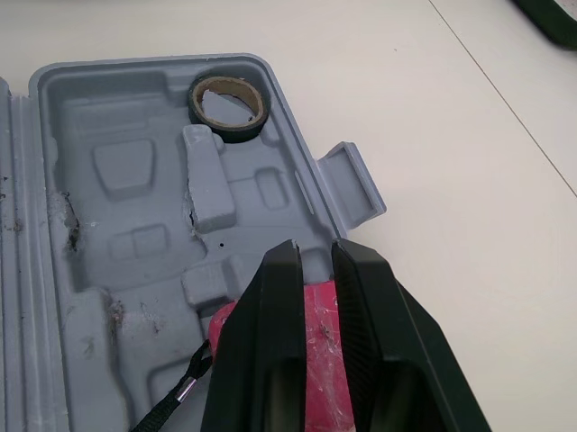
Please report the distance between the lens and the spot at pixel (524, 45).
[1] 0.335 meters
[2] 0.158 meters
[1] 0.335 meters
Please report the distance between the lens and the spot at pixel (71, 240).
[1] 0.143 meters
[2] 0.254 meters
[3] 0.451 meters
[1] 0.143 meters
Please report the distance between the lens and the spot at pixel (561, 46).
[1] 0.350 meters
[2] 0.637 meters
[1] 0.350 meters
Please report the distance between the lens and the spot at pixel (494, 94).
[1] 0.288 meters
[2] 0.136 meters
[1] 0.288 meters
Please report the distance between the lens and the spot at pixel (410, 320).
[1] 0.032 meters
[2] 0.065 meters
[2] 0.065 meters
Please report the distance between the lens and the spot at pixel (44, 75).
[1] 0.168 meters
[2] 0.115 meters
[1] 0.168 meters
